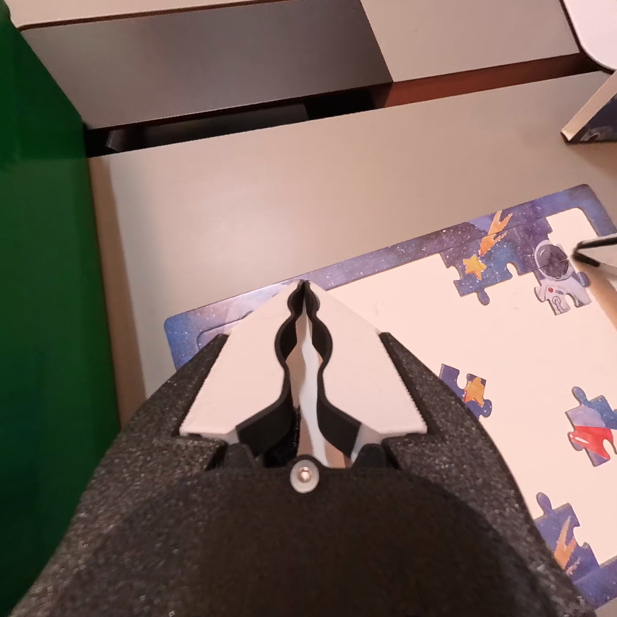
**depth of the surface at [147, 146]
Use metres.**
about 0.176 metres

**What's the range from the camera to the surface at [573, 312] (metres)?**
about 0.166 metres

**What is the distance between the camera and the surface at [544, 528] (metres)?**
about 0.138 metres

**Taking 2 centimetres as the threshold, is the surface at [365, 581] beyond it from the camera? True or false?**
true

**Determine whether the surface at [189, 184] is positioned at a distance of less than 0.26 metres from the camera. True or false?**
true

